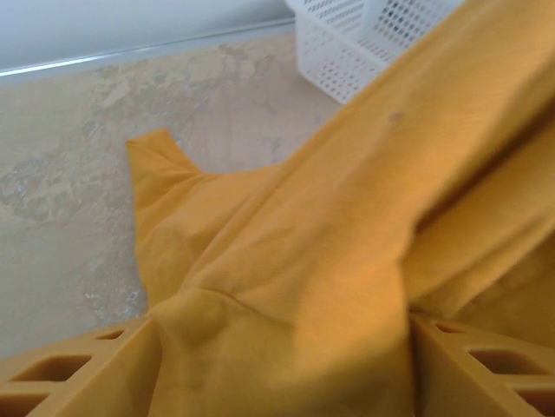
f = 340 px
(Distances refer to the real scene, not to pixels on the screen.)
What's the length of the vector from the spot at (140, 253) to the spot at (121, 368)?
around 9 inches
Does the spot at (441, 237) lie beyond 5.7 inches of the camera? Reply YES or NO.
NO
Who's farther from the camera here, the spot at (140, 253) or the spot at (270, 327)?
the spot at (140, 253)
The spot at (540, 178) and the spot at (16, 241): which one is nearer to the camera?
the spot at (540, 178)
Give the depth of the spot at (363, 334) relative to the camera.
around 3 inches
